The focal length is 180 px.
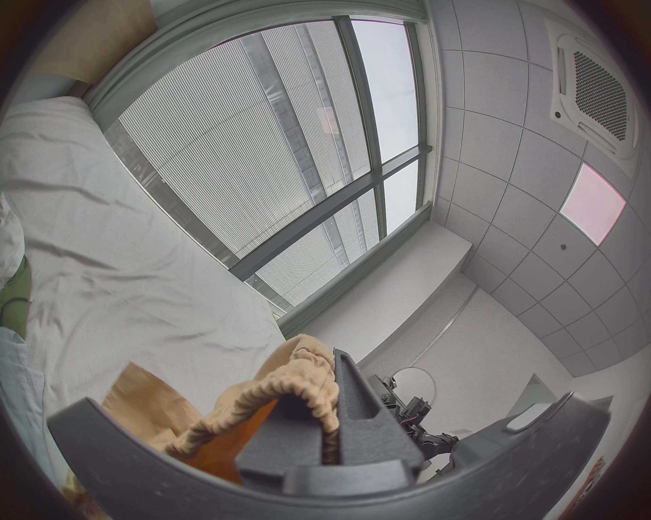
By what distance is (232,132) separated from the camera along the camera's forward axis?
84.7 cm

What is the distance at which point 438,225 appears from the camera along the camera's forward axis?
2.407m

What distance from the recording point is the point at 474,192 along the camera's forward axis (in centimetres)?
158.2

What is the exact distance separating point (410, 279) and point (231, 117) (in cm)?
239.0

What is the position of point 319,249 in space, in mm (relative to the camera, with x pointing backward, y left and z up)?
(-1761, 54, 108)

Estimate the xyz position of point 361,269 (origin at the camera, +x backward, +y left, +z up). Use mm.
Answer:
(-2144, -456, -114)

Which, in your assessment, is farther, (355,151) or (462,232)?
(462,232)

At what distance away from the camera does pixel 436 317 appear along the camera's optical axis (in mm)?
2283

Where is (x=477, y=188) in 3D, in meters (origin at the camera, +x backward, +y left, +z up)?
(-1.508, -1.739, 0.819)

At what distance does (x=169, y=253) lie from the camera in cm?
62.8

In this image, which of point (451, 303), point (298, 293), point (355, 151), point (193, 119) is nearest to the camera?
point (193, 119)

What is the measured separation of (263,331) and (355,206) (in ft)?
4.692

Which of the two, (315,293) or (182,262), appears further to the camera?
(315,293)

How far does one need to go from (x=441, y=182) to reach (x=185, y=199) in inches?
105.27

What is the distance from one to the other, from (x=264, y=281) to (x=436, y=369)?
2.506 metres

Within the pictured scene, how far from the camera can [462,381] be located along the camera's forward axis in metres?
1.711

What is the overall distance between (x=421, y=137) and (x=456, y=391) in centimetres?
332.7

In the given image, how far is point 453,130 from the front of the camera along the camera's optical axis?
1322 millimetres

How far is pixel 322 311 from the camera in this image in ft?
7.122

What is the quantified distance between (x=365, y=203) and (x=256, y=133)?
49.44 inches

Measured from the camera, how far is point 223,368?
505 millimetres

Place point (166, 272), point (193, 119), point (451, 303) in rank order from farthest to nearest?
point (451, 303)
point (193, 119)
point (166, 272)
